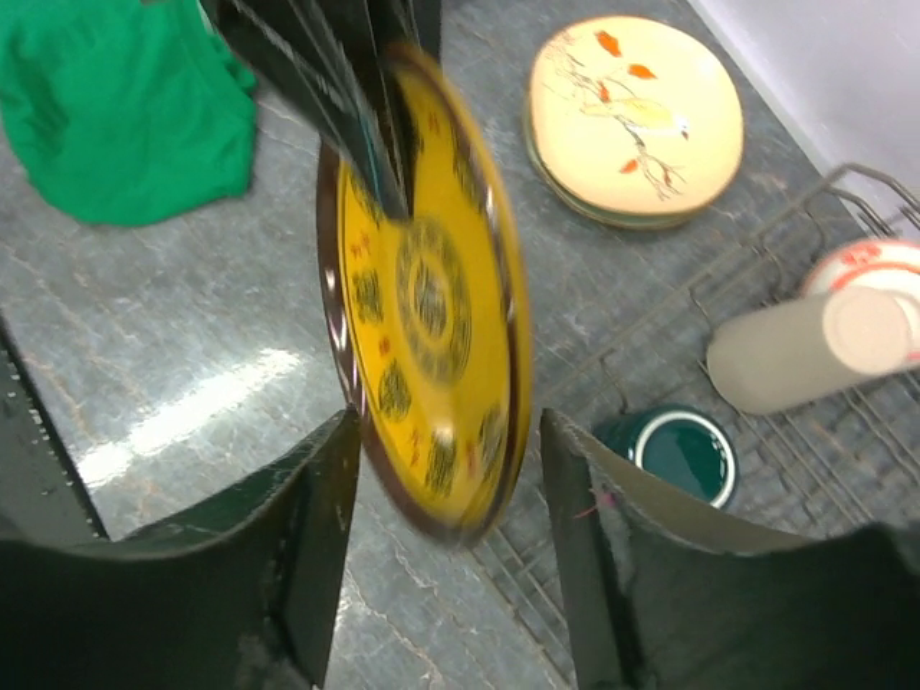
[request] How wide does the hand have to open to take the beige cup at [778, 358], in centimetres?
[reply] approximately 7.1 cm
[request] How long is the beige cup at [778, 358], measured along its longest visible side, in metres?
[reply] approximately 0.144 m
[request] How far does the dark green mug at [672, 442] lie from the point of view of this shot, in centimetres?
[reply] approximately 37.5 cm
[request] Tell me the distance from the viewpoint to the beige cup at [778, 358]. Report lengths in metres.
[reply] approximately 0.401 m
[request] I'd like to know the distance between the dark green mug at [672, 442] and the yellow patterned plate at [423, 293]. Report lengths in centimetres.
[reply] approximately 25.4 cm
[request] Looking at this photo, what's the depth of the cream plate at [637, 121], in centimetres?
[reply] approximately 51.3 cm
